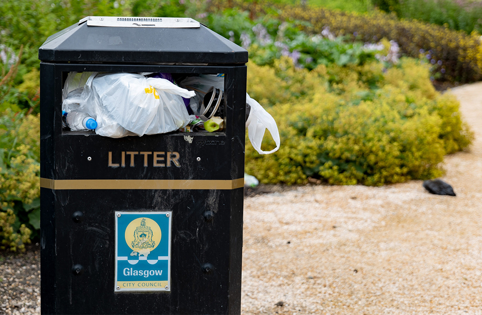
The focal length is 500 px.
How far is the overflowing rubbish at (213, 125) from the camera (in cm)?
207.6
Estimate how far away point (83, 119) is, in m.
2.027
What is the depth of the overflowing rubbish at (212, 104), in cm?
217.8
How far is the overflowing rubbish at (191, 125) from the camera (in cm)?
209.8
